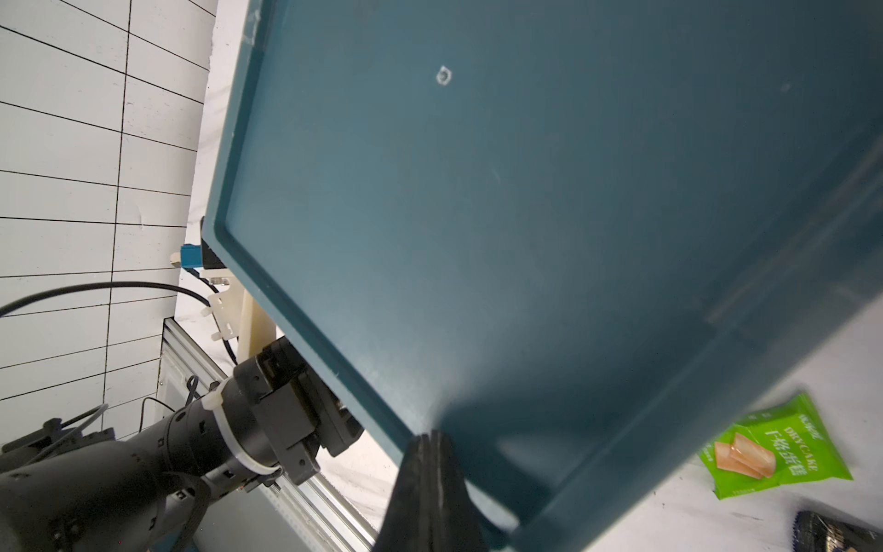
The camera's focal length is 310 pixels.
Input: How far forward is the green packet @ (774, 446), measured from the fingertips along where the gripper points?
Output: Approx. 3.1 inches.
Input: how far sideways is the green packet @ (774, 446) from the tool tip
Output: 9.1 inches to the right.
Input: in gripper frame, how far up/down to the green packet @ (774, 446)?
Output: 4.0 inches down.
